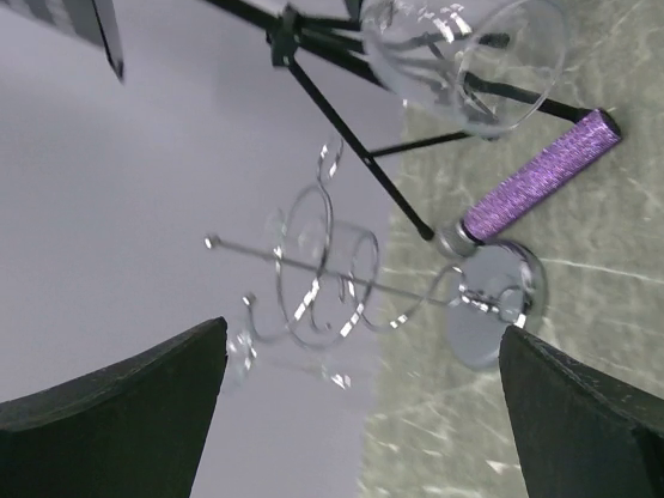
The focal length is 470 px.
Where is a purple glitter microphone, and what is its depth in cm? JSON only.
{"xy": [594, 135], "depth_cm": 42.4}
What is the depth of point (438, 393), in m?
0.574
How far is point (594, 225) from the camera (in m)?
0.436
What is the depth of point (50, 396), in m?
0.087
